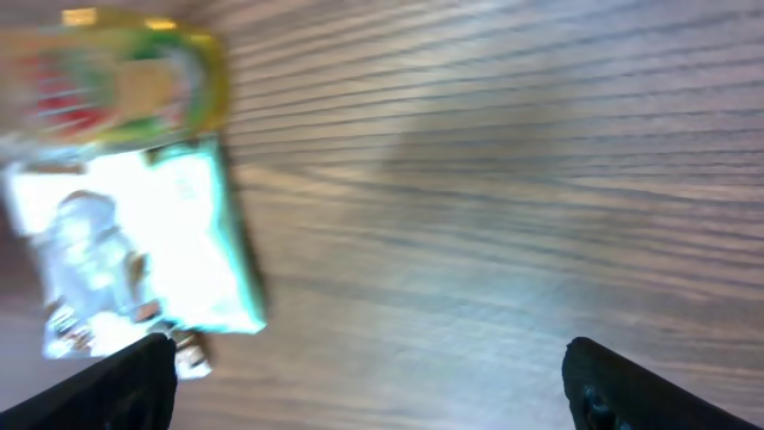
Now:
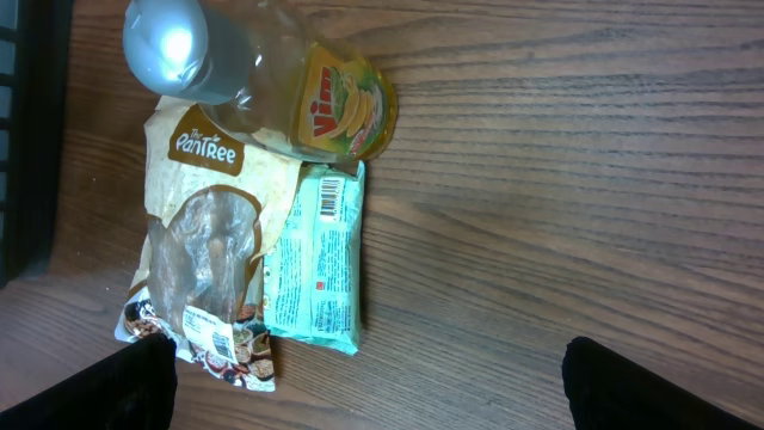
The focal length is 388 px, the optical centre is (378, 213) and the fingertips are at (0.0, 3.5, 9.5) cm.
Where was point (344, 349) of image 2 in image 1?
[247, 329]
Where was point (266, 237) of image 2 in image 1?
[132, 236]
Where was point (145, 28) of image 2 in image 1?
out of view
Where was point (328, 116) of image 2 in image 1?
[84, 106]
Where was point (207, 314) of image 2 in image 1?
[117, 317]
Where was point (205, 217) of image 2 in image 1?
[75, 228]
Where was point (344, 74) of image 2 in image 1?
[86, 51]
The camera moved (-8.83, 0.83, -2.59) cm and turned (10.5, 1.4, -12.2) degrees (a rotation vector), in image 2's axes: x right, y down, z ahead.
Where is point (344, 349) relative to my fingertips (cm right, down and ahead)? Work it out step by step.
Match in image 1: (247, 329)
Lens distortion: small
With the camera's turn undone = (247, 329) rotated by (-10.5, -1.4, 12.2) degrees = (196, 378)
Disparity in x = 196 - 344 = -148 px
Pixels from centre = 196 - 378 = -182 px
Depth = (focal length × move right - pixels from centre × move ahead) / disparity = (388 × (-8.83) - (-182) × (-2.59)) / (-148) = (-3426.04 - 471.38) / (-148) = -3897.42 / (-148) = 26.3 cm
Right of the camera = (x - centre x) × depth / focal length = (344 - 378) × 26.3 / 388 = -2.3 cm
Down from the camera = (y - centre y) × depth / focal length = (349 - 213) × 26.3 / 388 = 9.2 cm
From the fingertips = (right, down, depth) - fingertips = (-2.3, 9.2, 26.3) - (0.0, 3.5, 9.5) = (-2.3, 5.7, 16.8) cm
If I closed now, would that point be between the fingertips? no
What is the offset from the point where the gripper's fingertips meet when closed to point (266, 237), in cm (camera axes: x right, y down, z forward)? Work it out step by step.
Match in image 1: (132, 236)
Lens distortion: small
With the camera's turn undone = (132, 236) rotated by (-10.5, -1.4, 12.2) degrees = (108, 253)
Disparity in x = 108 - 266 = -158 px
Pixels from centre = 108 - 378 = -270 px
Depth = (focal length × move right - pixels from centre × move ahead) / disparity = (388 × (-8.83) - (-270) × (-2.59)) / (-158) = (-3426.04 - 699.3) / (-158) = -4125.34 / (-158) = 26.1 cm
Right of the camera = (x - centre x) × depth / focal length = (266 - 378) × 26.1 / 388 = -7.5 cm
Down from the camera = (y - centre y) × depth / focal length = (237 - 213) × 26.1 / 388 = 1.6 cm
From the fingertips = (right, down, depth) - fingertips = (-7.5, 1.6, 26.1) - (0.0, 3.5, 9.5) = (-7.5, -1.9, 16.6) cm
If I closed now, would that point be between the fingertips? no
